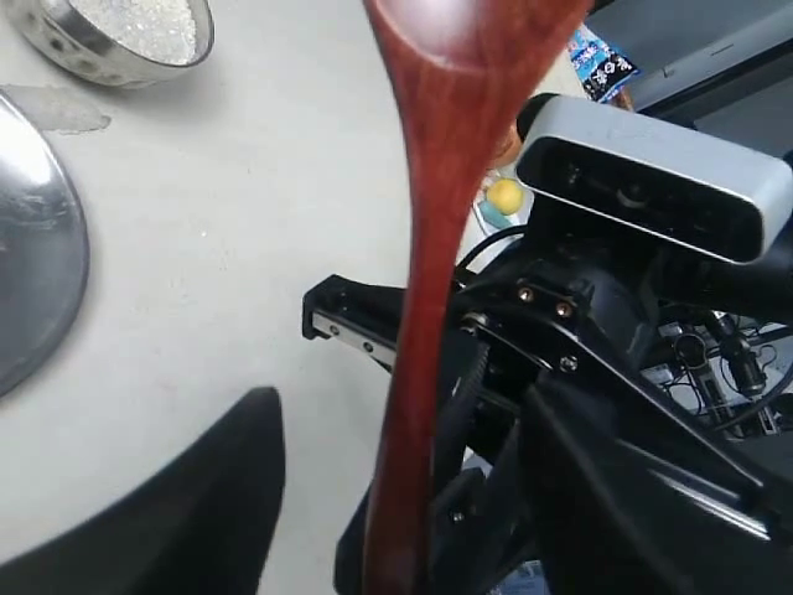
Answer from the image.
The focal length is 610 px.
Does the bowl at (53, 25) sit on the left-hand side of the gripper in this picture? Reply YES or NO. YES
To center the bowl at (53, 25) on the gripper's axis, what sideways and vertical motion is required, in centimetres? Aligning the claw with the bowl at (53, 25) in the tool frame takes 19.0 centimetres to the left and 7.9 centimetres up.
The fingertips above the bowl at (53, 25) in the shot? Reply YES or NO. NO.
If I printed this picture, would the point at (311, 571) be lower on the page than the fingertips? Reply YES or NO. YES.
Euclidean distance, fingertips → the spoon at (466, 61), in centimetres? The spoon at (466, 61) sits 7.0 centimetres from the gripper's fingertips.
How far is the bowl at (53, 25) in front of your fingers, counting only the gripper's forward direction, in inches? The fingertips would draw even with the bowl at (53, 25) after a forward move of 10.4 inches.
